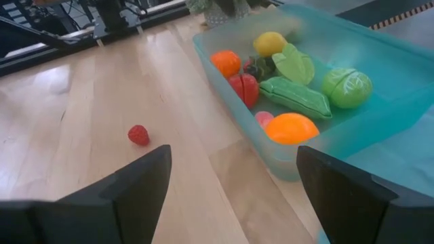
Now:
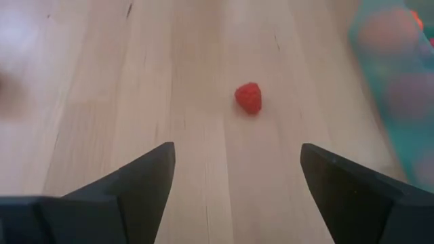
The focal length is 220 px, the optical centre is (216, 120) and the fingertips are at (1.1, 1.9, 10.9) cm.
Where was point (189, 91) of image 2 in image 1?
[102, 147]
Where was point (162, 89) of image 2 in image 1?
[83, 153]
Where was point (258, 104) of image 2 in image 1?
[143, 136]
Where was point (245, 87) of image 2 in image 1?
[132, 129]
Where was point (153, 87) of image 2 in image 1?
[77, 154]
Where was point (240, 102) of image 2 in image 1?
[132, 140]
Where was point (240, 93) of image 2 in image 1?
[129, 134]
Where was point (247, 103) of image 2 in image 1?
[135, 138]
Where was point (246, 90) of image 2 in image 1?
[132, 131]
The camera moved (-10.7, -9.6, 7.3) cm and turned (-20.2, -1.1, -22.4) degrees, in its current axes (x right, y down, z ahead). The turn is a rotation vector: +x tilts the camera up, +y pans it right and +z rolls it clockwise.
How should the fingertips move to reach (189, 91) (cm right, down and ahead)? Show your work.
Match in image 1: (102, 147)
Lens distortion: small
With the camera's turn undone = (102, 147) rotated by (20.2, 1.1, 22.4) degrees = (115, 23)
Disparity in x = 115 - 189 = -74 px
Pixels from centre = 115 - 216 = -101 px
Depth = (focal length * move right - pixels from centre * move ahead) / disparity = (220 * (-10.7) - (-101) * 7.3) / (-74) = (-2354 - (-737.3)) / (-74) = -1616.7 / (-74) = 21.8 cm
Right of the camera = (x - centre x) * depth / focal length = (189 - 216) * 21.8 / 220 = -2.7 cm
Down from the camera = (y - centre y) * depth / focal length = (91 - 120) * 21.8 / 220 = -2.9 cm
From the fingertips = (right, down, depth) - fingertips = (-2.7, -2.9, 21.8) - (1.1, 1.9, 10.9) = (-3.8, -4.8, 10.9) cm
If I closed now, would that point be between the fingertips? no
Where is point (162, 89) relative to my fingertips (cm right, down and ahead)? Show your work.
Match in image 1: (83, 153)
Lens distortion: small
With the camera's turn undone = (83, 153) rotated by (20.2, 1.1, 22.4) degrees = (95, 21)
Disparity in y = 21 - 89 = -68 px
Pixels from centre = 21 - 120 = -99 px
Depth = (focal length * move down - pixels from centre * move ahead) / disparity = (220 * (-9.6) - (-99) * 7.3) / (-68) = (-2112 - (-722.7)) / (-68) = -1389.3 / (-68) = 20.4 cm
Right of the camera = (x - centre x) * depth / focal length = (162 - 216) * 20.4 / 220 = -5.0 cm
Down from the camera = (y - centre y) * depth / focal length = (89 - 120) * 20.4 / 220 = -2.9 cm
From the fingertips = (right, down, depth) - fingertips = (-5.0, -2.9, 20.4) - (1.1, 1.9, 10.9) = (-6.1, -4.8, 9.5) cm
If I closed now, would that point be between the fingertips? no
